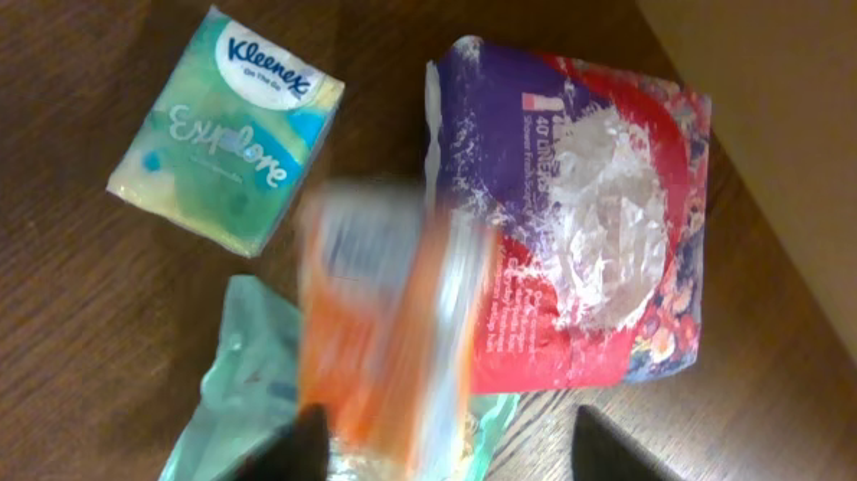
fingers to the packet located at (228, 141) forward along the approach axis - 9.4 cm
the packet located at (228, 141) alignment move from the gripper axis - Left: 7.8 cm, then up: 4.0 cm
